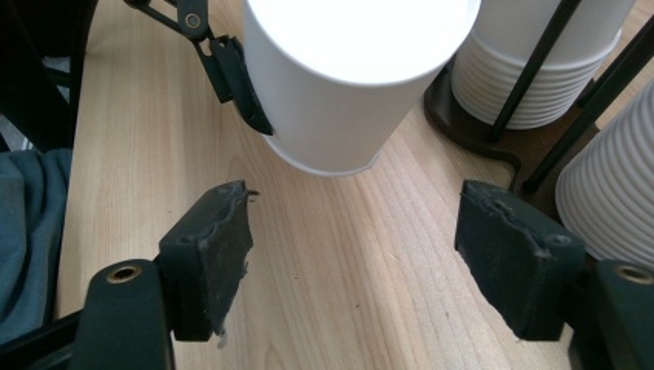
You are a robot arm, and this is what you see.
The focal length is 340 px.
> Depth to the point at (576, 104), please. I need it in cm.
~20.9 cm
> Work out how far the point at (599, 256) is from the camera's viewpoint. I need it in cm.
~16.3 cm
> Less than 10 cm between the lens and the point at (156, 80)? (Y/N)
N
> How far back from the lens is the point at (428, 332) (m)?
~0.171 m
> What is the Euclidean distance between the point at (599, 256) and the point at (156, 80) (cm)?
~33.3 cm
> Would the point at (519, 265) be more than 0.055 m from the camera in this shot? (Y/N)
Y
